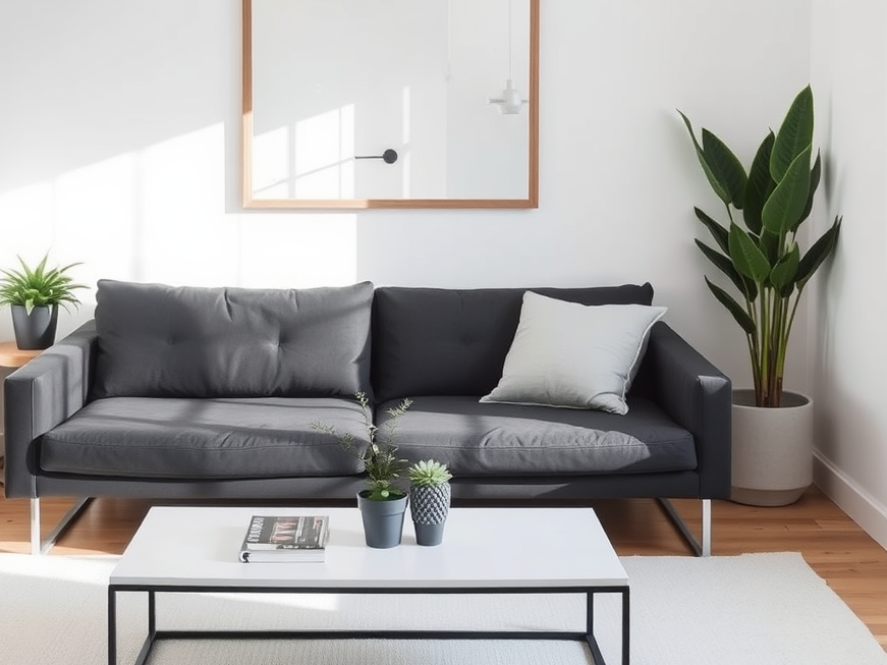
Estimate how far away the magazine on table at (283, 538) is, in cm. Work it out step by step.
Opposite edges: (244, 538), (328, 538)
Physical span ~ 19.6 cm
Span in the image = 328 - 244 = 84 px
Focal length ~ 1210 px
Depth = focal length * physical span / span in the image = 1210 * 19.6 / 84 = 282.3 cm
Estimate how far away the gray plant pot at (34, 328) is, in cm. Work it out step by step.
Opposite edges: (10, 315), (58, 315)
Physical span ~ 16.9 cm
Span in the image = 58 - 10 = 48 px
Depth = focal length * physical span / span in the image = 1210 * 16.9 / 48 = 426.0 cm
